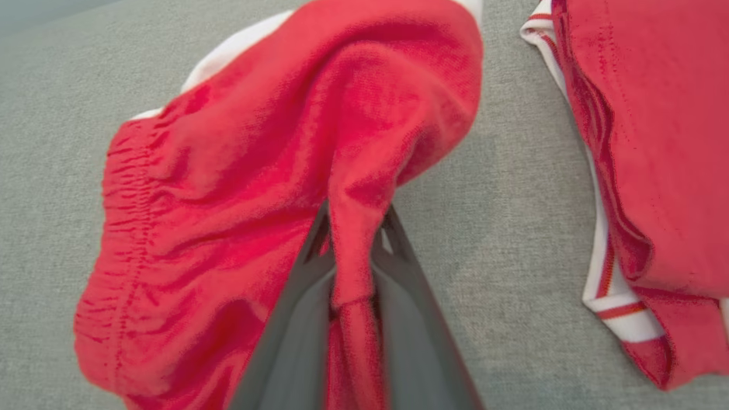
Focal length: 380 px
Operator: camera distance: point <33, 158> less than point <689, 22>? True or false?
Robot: False
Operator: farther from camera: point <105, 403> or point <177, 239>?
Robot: point <105, 403>
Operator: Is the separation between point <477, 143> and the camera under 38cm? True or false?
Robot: True
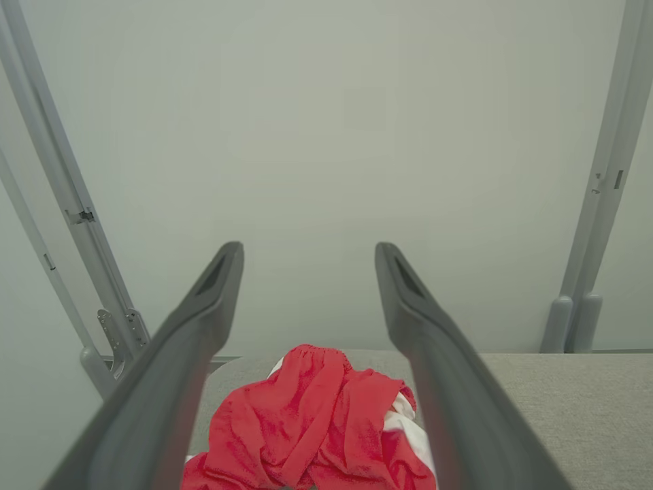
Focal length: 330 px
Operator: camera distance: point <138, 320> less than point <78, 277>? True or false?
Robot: False
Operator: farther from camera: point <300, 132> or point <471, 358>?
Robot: point <300, 132>
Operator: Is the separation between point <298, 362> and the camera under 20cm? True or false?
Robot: False
